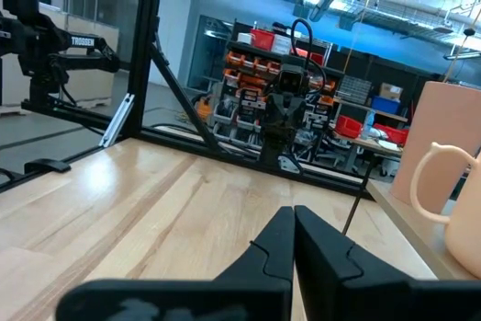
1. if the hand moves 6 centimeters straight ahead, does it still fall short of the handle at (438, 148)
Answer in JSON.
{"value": true}
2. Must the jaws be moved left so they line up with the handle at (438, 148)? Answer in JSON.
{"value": false}
